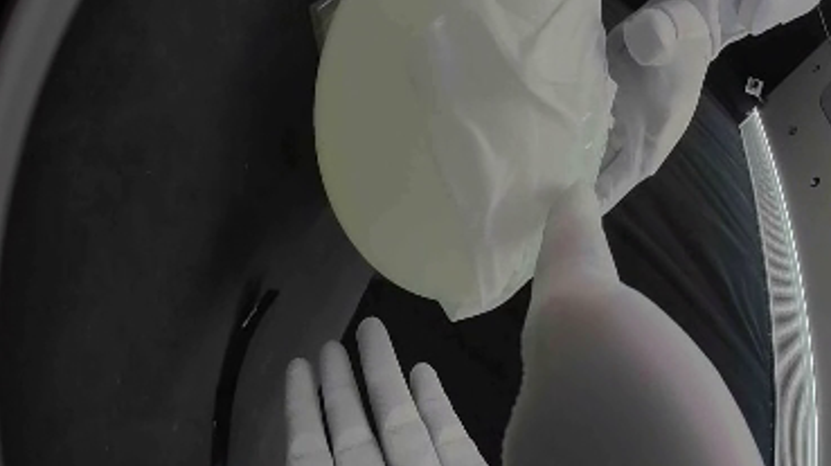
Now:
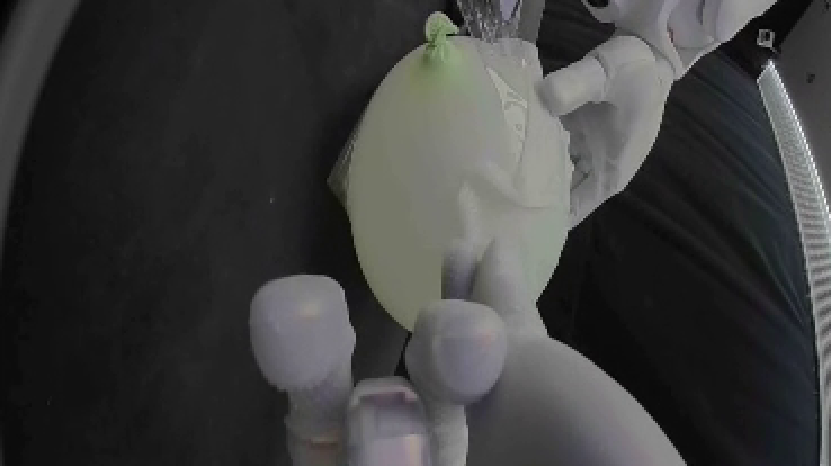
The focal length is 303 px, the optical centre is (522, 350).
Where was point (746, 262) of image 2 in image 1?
[715, 292]
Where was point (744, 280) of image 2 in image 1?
[712, 309]
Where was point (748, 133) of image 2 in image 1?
[727, 173]
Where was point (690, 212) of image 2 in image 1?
[666, 234]
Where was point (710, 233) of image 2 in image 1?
[683, 257]
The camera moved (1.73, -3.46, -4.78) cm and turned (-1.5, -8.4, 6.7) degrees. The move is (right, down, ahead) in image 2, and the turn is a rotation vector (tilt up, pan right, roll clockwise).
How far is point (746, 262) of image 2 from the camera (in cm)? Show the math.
In image 1: (715, 292)
Lens distortion: too large to triangulate
Depth ≈ 106.4 cm
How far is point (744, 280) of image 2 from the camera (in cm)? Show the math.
In image 1: (712, 309)
Lens distortion: too large to triangulate
Depth ≈ 103.5 cm
